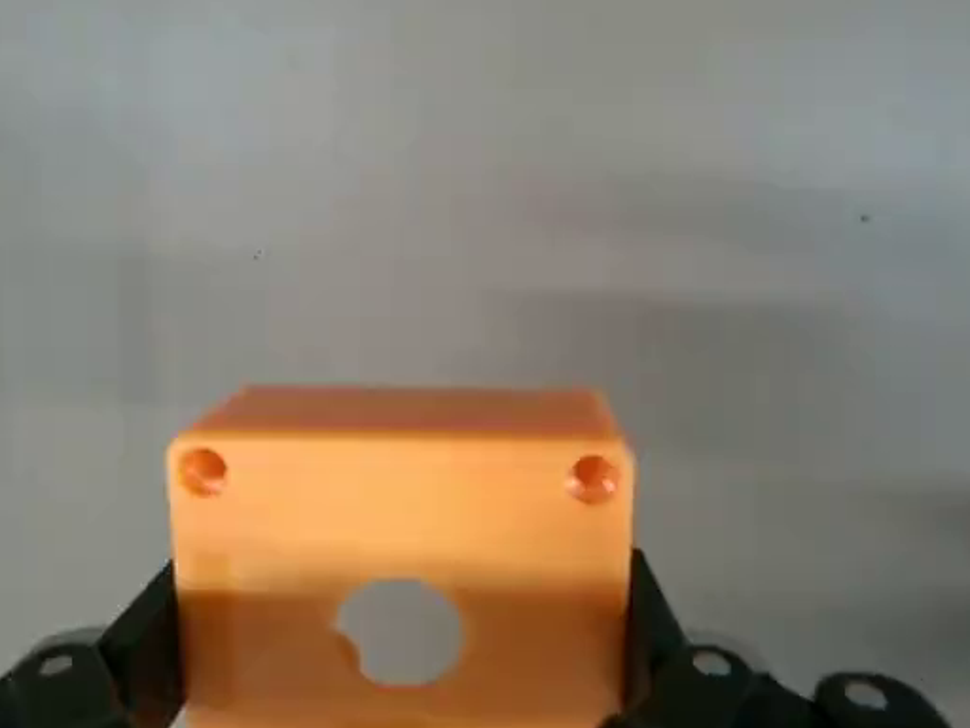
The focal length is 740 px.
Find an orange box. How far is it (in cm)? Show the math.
Pixel: (309, 495)
Edge pixels: (177, 579), (628, 579)
Size in the image = 628 - 177 = 451 px
Physical size ~ 7.5 cm
Depth = focal length * physical size / size in the image = 740 * 7.5 / 451 = 12.3 cm
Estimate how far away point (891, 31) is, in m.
0.335
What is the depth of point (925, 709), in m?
0.090
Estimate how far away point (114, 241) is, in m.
0.370
